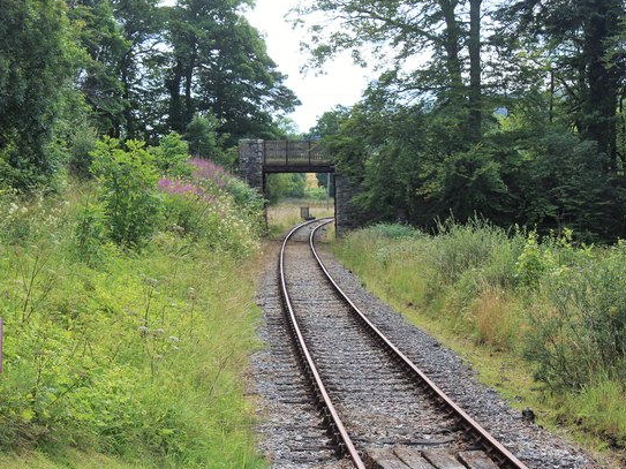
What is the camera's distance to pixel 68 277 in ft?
26.9

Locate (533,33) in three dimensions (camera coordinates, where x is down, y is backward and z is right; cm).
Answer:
(-758, -2470, 832)

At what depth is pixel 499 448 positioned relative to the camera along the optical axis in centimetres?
595

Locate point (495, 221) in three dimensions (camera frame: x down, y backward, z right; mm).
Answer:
(-480, -24835, 6895)

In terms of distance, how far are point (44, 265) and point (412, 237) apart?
48.6 feet

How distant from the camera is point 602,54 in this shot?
24.0 metres

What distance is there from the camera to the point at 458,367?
30.7 ft

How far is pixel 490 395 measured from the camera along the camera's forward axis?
26.1 ft

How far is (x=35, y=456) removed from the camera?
454cm

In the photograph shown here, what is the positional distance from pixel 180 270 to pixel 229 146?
38.9 m

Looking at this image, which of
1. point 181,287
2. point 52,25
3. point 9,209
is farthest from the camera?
point 52,25

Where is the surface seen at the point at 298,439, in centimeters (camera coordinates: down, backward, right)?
(205, -662, -15)

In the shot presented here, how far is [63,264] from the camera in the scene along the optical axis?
8555mm

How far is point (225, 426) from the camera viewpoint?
21.3 ft

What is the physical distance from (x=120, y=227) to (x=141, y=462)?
7.24m

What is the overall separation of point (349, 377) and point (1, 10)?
10.7 m

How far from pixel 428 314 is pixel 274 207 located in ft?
169

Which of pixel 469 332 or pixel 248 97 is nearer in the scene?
pixel 469 332

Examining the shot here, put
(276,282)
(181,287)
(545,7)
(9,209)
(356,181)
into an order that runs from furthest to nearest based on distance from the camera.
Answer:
(356,181) → (545,7) → (276,282) → (181,287) → (9,209)

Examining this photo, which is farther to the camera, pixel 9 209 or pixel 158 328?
pixel 9 209

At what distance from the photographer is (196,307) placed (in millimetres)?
10241

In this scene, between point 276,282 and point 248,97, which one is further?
point 248,97

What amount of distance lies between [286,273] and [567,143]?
1077cm
